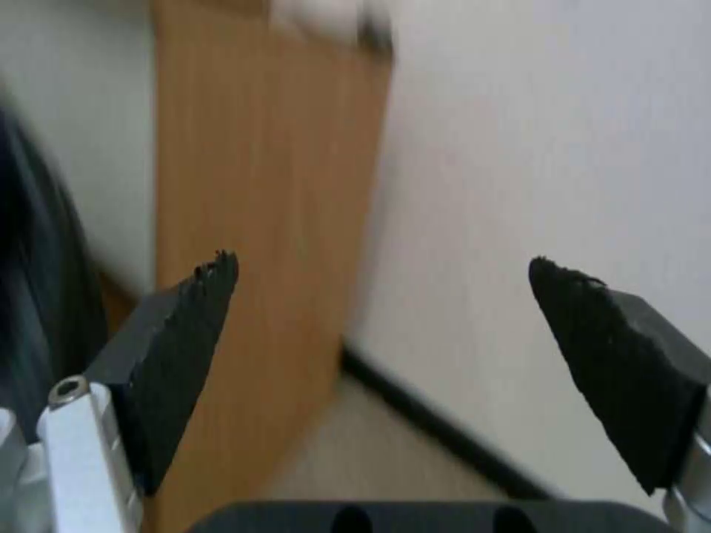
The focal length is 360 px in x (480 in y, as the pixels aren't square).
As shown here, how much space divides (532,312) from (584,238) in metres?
0.100

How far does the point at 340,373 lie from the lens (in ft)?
2.224

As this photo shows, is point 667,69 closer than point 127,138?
No

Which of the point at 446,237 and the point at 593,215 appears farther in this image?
the point at 446,237

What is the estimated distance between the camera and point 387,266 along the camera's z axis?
610mm

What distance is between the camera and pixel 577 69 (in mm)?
439

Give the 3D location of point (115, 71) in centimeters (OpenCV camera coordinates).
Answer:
(-13.6, -8.3, 20.4)

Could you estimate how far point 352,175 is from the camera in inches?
17.30

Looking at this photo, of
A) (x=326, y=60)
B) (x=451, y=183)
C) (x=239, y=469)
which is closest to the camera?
(x=326, y=60)

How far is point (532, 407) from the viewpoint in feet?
1.762

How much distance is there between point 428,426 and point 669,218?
40.4 cm

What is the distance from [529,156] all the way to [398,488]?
41.8 centimetres

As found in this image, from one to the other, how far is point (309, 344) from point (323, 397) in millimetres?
134

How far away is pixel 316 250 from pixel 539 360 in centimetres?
34.7

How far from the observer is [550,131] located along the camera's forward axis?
46.3 cm

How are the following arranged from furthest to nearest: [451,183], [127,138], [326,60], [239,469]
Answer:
[451,183], [239,469], [326,60], [127,138]

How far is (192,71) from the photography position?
217 millimetres

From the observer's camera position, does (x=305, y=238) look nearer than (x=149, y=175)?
No

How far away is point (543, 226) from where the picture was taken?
19.16 inches

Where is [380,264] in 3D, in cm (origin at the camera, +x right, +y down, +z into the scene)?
(4.2, -0.4, 61.6)

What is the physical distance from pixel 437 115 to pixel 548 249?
0.209 metres

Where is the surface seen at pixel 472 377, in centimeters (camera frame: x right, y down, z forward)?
(18.5, 13.1, 57.4)

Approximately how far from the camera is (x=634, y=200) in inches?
17.07
